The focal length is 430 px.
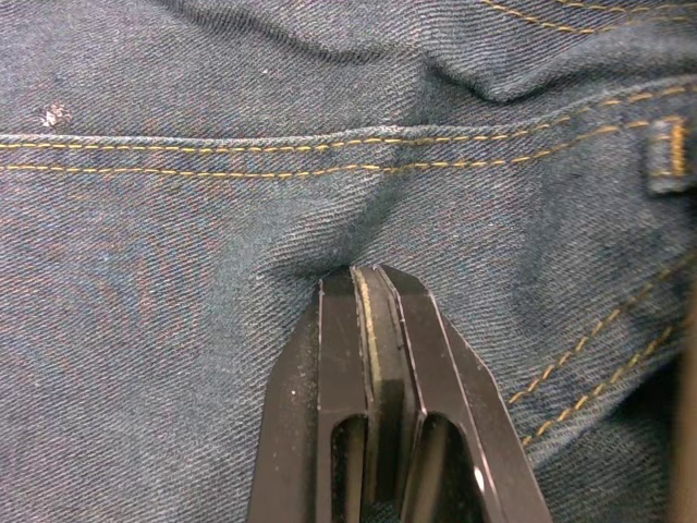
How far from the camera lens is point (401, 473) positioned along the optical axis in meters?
0.066

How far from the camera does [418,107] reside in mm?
94

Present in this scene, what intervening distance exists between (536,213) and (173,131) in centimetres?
8.8

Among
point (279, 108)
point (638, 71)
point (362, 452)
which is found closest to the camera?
point (362, 452)

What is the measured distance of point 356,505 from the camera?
62 millimetres

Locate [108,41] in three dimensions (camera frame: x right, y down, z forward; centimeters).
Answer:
(-6.5, -5.8, 11.5)

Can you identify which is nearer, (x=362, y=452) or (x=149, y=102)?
(x=362, y=452)

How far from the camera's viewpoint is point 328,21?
10.1 cm

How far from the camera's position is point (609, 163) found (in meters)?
0.081

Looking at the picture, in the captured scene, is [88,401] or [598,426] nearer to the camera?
[598,426]

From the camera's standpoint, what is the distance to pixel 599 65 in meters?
0.087

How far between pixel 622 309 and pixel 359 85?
71 mm

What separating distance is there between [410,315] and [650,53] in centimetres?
7.1

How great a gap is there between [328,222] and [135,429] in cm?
6.2

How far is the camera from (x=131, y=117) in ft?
0.361

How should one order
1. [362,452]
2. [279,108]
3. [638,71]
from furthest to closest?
[279,108] → [638,71] → [362,452]

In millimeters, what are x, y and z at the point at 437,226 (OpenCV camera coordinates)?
(20, -7, 98)

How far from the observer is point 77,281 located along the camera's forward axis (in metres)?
0.104

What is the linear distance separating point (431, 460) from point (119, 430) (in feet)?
0.236

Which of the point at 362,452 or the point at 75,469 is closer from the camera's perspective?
the point at 362,452

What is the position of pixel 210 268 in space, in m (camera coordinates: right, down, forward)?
(-0.032, 0.002, 0.099)

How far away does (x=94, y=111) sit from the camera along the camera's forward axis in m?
0.112

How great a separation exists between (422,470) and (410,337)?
19 mm
